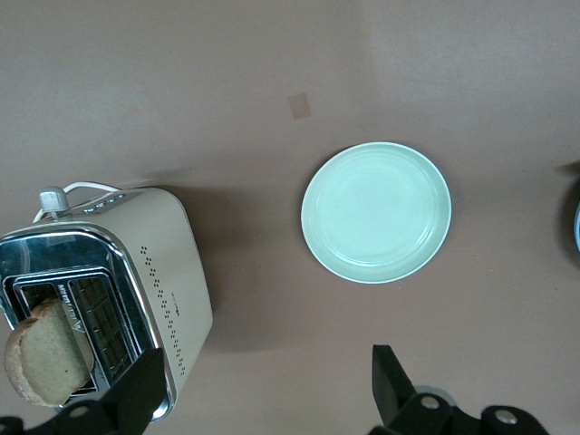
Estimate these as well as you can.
Q: How much is the width of the mint-green plate at (377,201) in centimeters? Digits only.
A: 20.0
Q: The toaster at (115,256) is how far from the bread slice at (47,366) in centimeters? Digits only.
A: 13.9
Q: Give me the range from the camera to the mint-green plate at (377,201). I need it in centimeters. Digits only.
A: 48.2
